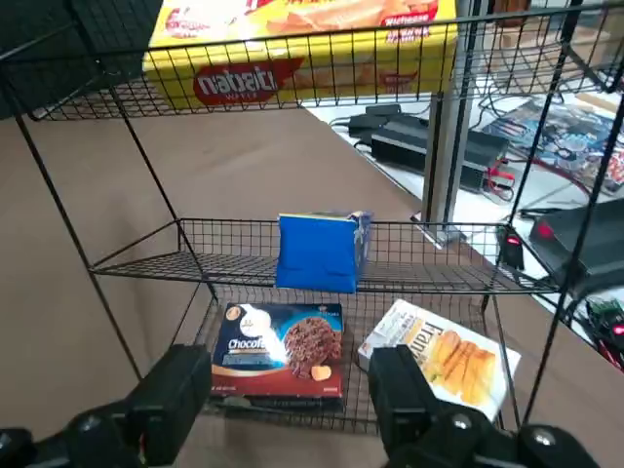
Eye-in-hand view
Q: If I drew a straight line from the Oreo cookies at (318, 253) to the dark chocolate box at (277, 353), how long would it be? Tell me briefly.
A: approx 22.8cm
Q: distance from the spot at (143, 338) to the white-and-orange packet at (444, 359)? Tell me briefly.
A: Somewhere around 42.5cm.
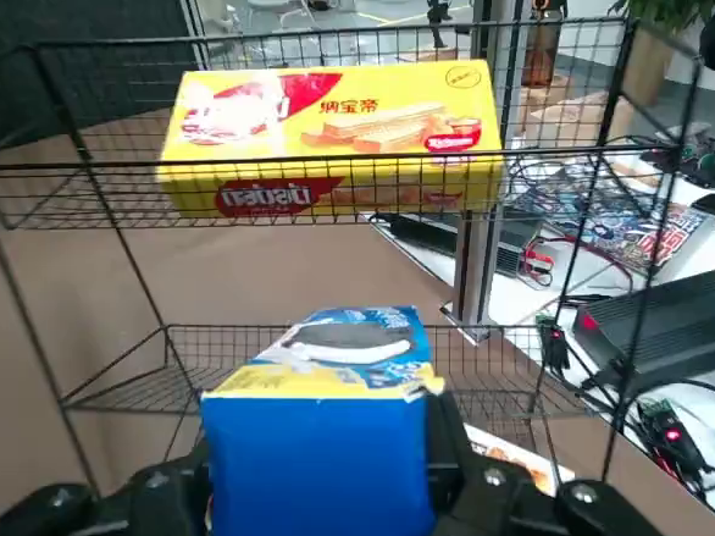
Q: If I drew a straight line from the blue Oreo cookies at (320, 438) to the spot at (223, 294), how long would it be? Tell me briefly.
A: approx 69.8cm
Q: distance from the yellow wafer box at (332, 139) to the spot at (184, 182)? Tell me briefly.
A: Somewhere around 8.7cm.
